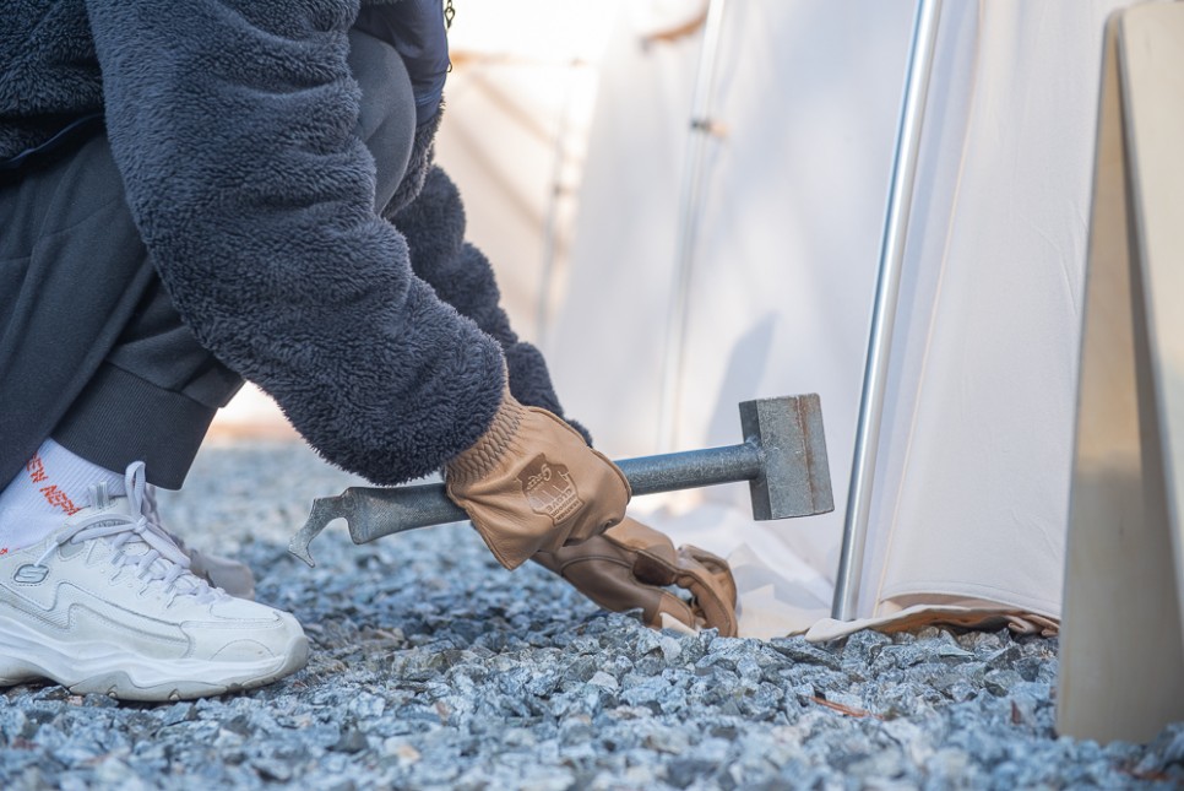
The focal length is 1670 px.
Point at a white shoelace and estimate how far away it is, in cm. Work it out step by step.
Position in the image: (132, 535)
Edge pixels: (91, 515), (216, 599)
Size in the image = √((216 − 91)² + (599 − 515)²) = 151 px
Physical size ≈ 7.7 cm
Depth = focal length × physical size / size in the image = 1670 × 7.7 / 151 = 85.2 cm
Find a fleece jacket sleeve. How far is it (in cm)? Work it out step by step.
Position in the image: (470, 283)
Edge pixels: (416, 198), (590, 443)
Size in the image = √((590 − 416)² + (443 − 198)²) = 301 px
Physical size ≈ 18.1 cm
Depth = focal length × physical size / size in the image = 1670 × 18.1 / 301 = 100.4 cm
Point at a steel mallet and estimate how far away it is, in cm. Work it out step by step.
Position in the image: (755, 460)
Edge pixels: (288, 545), (825, 449)
Size in the image = √((825 − 288)² + (545 − 449)²) = 546 px
Physical size ≈ 30.2 cm
Depth = focal length × physical size / size in the image = 1670 × 30.2 / 546 = 92.4 cm
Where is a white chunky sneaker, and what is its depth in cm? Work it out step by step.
Position in the image: (205, 561)
Edge pixels: (144, 503), (254, 597)
Size in the image = √((254 − 144)² + (597 − 503)²) = 145 px
Physical size ≈ 8.8 cm
Depth = focal length × physical size / size in the image = 1670 × 8.8 / 145 = 101.4 cm
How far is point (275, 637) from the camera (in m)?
0.842
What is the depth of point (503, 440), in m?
0.850
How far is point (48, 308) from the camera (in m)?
0.835
